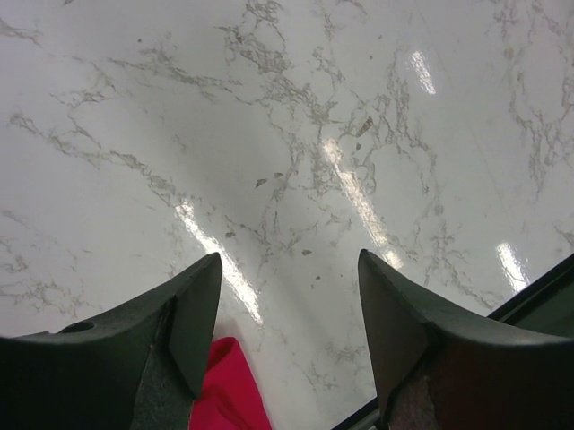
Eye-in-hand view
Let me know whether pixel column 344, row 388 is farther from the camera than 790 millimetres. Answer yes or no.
no
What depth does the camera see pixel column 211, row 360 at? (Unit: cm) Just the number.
34.3
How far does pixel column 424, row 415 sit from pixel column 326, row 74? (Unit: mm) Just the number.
338
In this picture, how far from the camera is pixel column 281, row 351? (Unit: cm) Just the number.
40.2
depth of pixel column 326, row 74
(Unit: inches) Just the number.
14.1
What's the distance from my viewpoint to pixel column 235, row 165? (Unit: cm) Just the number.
35.4
